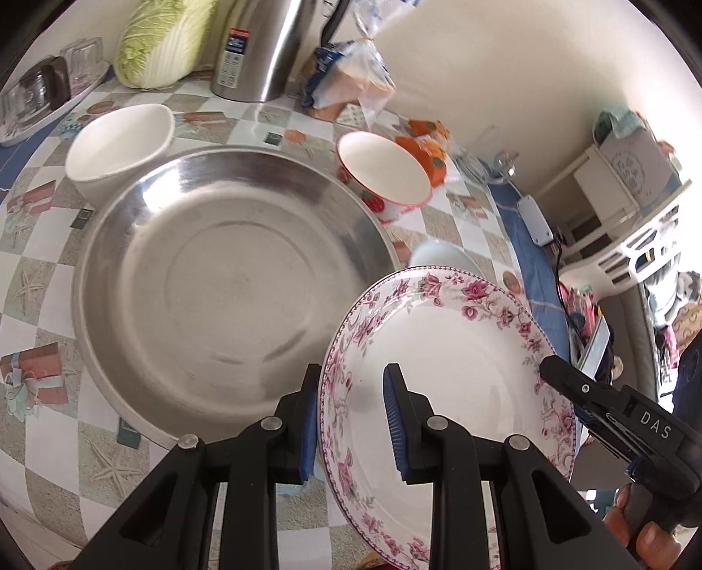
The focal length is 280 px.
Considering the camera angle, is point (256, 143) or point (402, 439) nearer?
point (402, 439)

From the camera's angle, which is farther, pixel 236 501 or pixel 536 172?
pixel 536 172

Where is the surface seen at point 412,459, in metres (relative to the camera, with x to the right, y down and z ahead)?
(0.017, 0.048, 0.064)

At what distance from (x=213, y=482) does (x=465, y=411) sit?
0.492 feet

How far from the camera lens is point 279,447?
69 mm

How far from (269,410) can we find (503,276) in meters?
0.38

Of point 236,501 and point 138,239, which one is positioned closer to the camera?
point 236,501

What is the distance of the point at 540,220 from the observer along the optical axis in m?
0.49

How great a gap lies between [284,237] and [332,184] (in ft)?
0.20

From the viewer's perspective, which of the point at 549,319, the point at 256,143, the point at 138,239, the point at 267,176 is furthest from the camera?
the point at 549,319

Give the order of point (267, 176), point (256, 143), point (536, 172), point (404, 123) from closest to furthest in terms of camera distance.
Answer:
point (267, 176)
point (256, 143)
point (404, 123)
point (536, 172)

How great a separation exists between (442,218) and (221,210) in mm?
292

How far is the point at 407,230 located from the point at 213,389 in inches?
10.51

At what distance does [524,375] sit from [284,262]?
7.87 inches

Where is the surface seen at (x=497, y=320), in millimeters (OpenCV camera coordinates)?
(105, 24, 175)

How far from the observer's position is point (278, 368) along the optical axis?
16.8 cm

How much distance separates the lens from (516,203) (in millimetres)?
534

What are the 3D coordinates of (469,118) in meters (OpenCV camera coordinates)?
(0.257, -0.369, 0.480)

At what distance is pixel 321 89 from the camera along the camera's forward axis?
30.0cm

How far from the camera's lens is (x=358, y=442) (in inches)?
4.72

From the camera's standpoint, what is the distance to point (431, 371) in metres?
0.16

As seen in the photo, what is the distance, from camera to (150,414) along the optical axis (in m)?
0.10

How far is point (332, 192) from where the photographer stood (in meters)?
0.22
